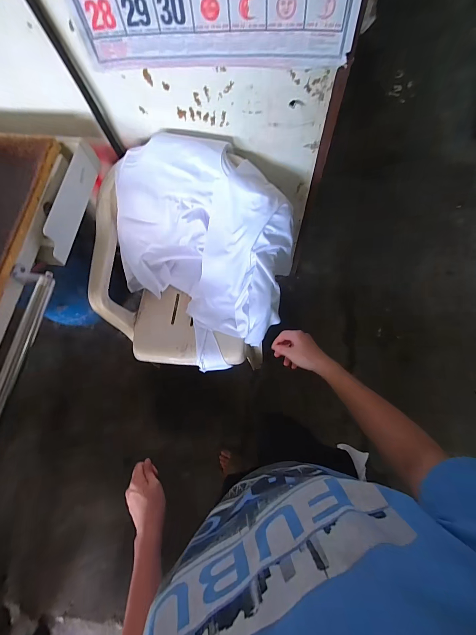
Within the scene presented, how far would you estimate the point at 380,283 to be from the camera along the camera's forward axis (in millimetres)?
1468

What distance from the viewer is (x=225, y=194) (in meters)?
0.823

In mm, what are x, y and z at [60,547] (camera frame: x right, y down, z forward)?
(-717, 928, 1162)

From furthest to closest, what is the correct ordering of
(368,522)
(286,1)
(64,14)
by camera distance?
(64,14), (286,1), (368,522)

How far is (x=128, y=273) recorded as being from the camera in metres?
1.077

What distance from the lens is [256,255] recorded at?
32.74 inches

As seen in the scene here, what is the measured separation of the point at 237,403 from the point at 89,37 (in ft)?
3.894

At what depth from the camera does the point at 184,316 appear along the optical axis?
3.411 feet

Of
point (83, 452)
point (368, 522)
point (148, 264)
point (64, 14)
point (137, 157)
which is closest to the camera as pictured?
point (368, 522)

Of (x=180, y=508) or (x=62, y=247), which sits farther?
(x=180, y=508)

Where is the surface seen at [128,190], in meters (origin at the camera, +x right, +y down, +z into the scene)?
(-0.317, -0.369, 0.836)

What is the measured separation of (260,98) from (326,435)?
1.054 m

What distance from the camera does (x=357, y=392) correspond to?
47.0cm

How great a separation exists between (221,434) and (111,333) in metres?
0.693

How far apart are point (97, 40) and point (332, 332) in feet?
4.313

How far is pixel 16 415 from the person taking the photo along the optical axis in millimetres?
1237

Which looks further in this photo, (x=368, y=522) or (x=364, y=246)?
(x=364, y=246)

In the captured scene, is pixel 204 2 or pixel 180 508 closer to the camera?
pixel 204 2

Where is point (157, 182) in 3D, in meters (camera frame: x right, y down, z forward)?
(-0.230, -0.384, 0.821)

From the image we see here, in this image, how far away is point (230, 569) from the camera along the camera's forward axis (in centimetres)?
26.0

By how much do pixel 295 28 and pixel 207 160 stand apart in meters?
0.328

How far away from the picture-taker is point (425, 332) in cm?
135.9

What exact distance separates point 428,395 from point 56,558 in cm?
174.8
